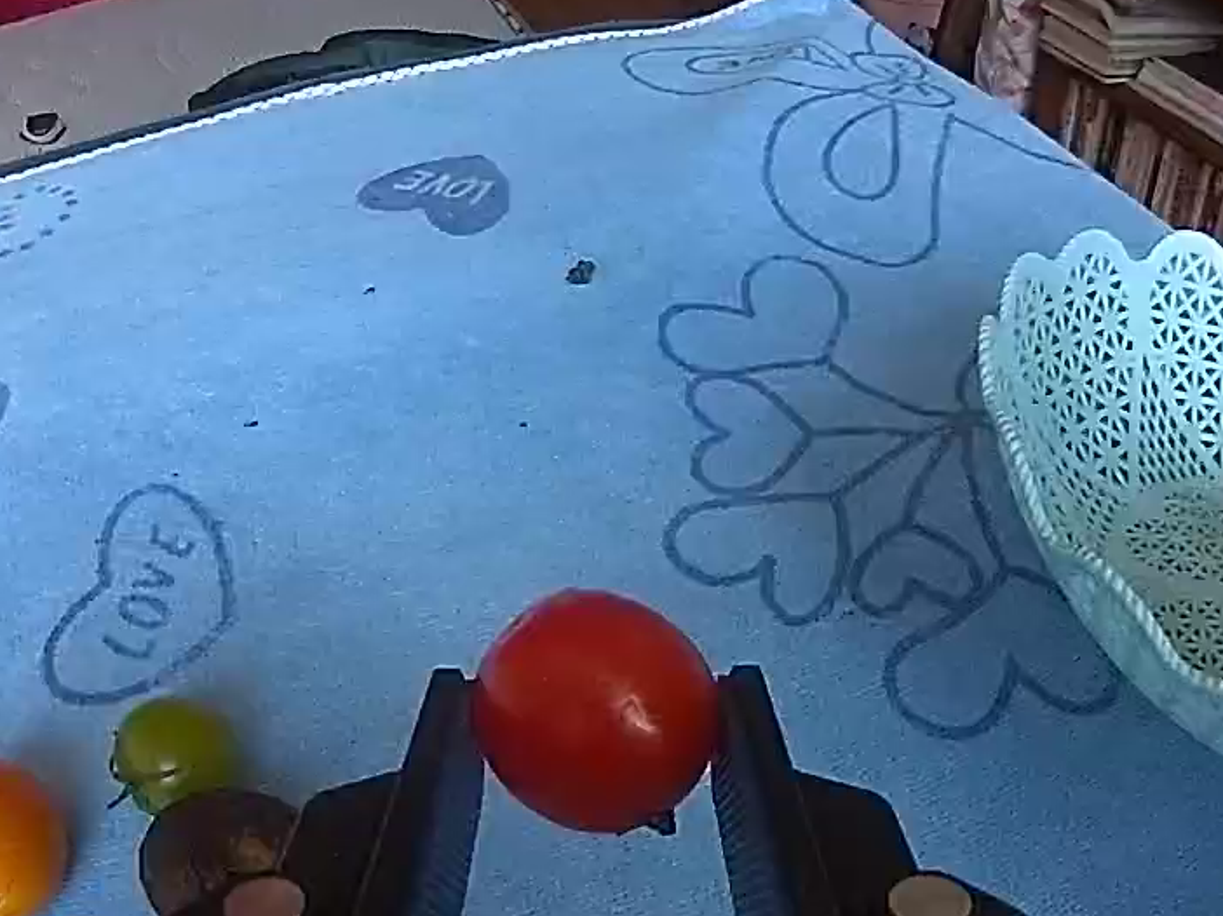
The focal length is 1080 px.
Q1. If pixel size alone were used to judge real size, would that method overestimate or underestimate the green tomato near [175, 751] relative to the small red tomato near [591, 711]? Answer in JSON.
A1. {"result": "underestimate"}

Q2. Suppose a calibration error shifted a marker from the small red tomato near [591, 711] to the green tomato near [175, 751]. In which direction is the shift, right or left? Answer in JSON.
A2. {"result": "left"}

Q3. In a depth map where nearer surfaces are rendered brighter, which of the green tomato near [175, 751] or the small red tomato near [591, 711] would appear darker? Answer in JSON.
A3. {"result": "the green tomato"}

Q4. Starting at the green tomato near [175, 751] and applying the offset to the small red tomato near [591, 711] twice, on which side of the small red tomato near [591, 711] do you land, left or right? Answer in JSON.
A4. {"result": "right"}

